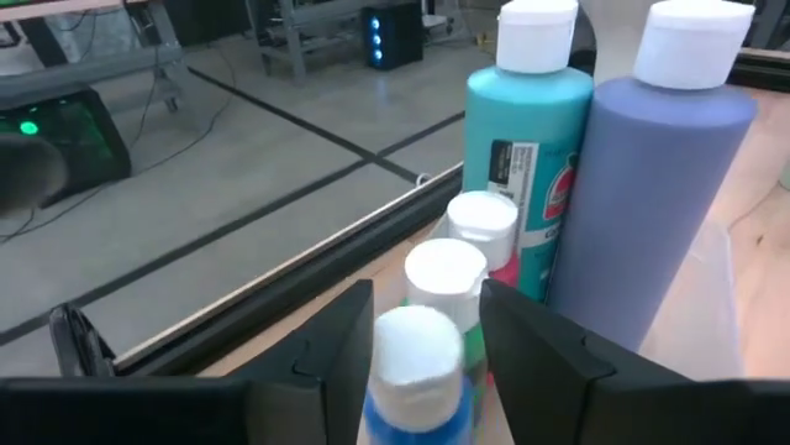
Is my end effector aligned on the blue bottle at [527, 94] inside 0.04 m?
No
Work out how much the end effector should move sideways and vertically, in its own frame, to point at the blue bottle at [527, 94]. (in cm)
3.8 cm right and 5.1 cm up
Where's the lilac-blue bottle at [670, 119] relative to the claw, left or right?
Right
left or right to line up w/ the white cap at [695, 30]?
Right
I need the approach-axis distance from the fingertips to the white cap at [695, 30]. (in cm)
3.6 cm
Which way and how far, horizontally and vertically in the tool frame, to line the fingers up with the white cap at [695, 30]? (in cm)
8.0 cm right and 7.0 cm up
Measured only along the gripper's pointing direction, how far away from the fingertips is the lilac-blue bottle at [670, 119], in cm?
3.5 cm
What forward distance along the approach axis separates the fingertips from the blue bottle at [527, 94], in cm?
5.8 cm
